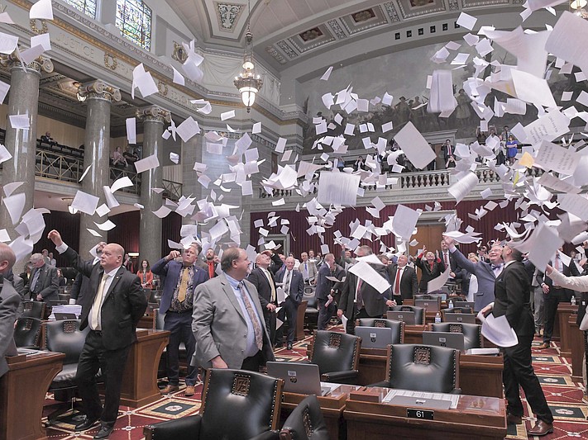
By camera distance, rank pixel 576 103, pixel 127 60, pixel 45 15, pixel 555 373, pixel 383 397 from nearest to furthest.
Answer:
pixel 383 397, pixel 45 15, pixel 555 373, pixel 127 60, pixel 576 103

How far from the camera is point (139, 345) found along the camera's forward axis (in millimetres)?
4601

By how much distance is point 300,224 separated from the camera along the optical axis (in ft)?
57.7

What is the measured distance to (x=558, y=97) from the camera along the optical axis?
15.9 m

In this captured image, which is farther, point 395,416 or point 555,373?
point 555,373

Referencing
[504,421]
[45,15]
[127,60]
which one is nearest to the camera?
[504,421]

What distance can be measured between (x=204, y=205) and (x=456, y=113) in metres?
13.4

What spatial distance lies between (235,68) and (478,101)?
538 inches

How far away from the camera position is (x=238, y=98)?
16589 millimetres

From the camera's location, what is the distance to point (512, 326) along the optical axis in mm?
3645

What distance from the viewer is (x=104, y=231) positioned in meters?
12.9

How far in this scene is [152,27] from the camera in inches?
571

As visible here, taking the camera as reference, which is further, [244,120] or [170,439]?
[244,120]

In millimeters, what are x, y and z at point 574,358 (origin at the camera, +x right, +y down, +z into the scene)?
(3127, 1550, 5298)

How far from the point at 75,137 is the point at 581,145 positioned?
1636 cm

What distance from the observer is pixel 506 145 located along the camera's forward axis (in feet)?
46.5

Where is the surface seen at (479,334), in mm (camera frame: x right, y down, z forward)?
(1582, 981, 4071)

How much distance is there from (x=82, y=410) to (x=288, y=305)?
3.76m

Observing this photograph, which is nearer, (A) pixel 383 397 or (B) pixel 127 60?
(A) pixel 383 397

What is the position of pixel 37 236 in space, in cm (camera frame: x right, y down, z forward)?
(-191, 12, 362)

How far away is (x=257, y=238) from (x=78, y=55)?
907cm

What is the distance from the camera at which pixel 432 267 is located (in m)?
8.79

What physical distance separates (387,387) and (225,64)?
1552cm
